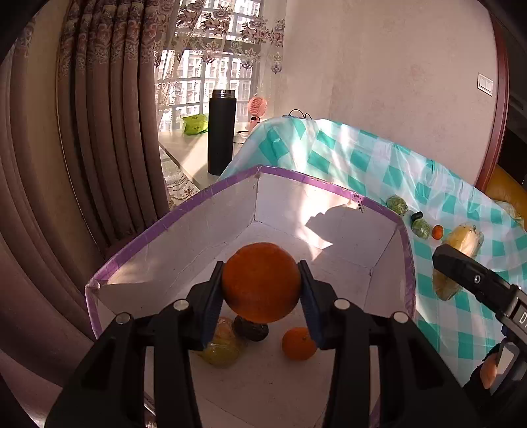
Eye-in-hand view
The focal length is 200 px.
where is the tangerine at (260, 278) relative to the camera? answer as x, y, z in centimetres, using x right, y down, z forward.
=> (-0.1, 3.0, 9.5)
